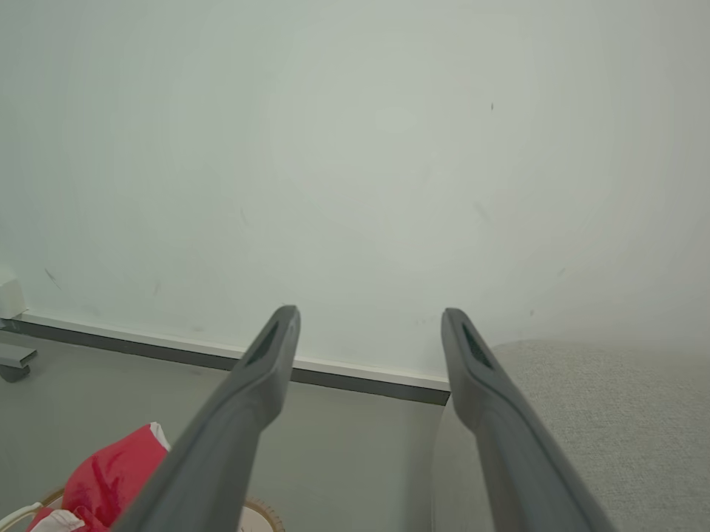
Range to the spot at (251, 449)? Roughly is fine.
Estimated at 8 cm.
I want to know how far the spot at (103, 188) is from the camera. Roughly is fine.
Approximately 72 cm.
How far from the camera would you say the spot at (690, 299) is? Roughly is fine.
Somewhere near 59 cm.
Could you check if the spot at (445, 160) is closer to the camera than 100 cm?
Yes.
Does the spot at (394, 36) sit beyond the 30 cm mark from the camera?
Yes.
